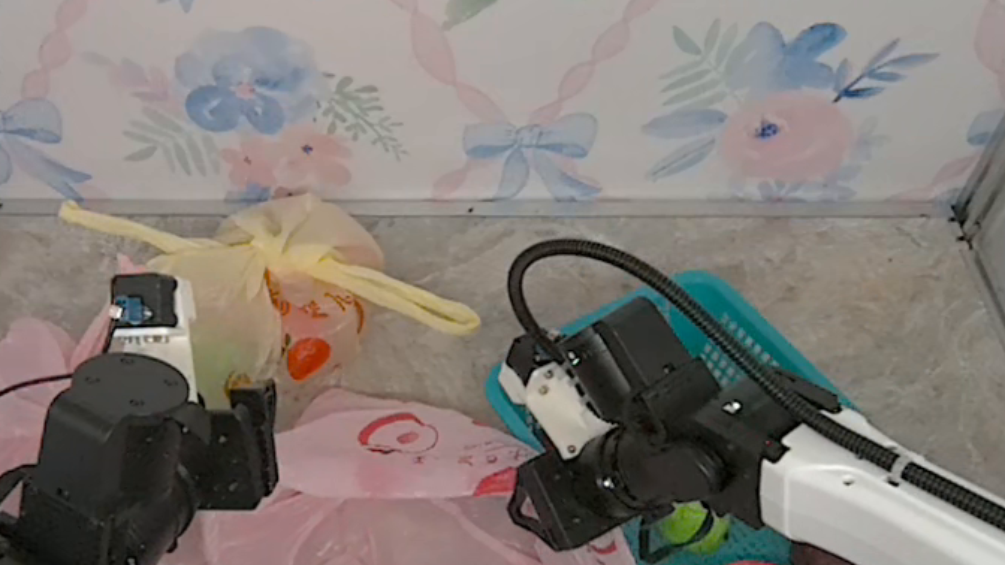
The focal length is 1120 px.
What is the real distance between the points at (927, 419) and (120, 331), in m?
0.810
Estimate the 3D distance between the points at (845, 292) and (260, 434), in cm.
75.9
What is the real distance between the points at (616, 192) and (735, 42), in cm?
22.0
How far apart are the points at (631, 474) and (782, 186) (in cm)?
68.5
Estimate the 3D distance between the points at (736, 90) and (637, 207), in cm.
17.0
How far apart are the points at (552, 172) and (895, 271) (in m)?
0.378
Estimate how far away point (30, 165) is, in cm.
123.1
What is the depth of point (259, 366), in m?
1.020
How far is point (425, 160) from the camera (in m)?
1.229
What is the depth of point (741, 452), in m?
0.590
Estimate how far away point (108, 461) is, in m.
0.522
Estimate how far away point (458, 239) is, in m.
1.209
